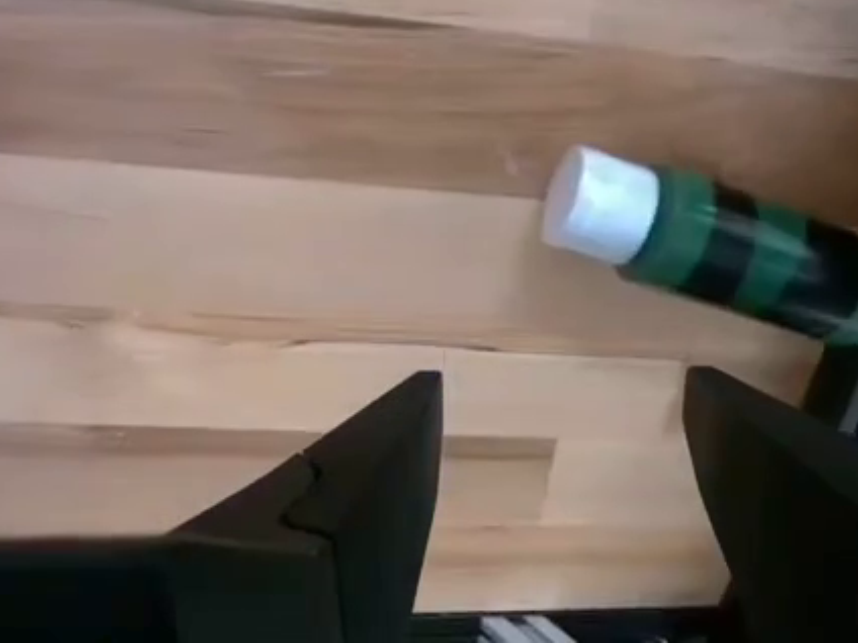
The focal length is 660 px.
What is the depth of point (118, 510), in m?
0.24
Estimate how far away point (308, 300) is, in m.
0.20
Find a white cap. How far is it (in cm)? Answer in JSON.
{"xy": [602, 207], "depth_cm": 17.2}
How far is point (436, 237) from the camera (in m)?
0.20
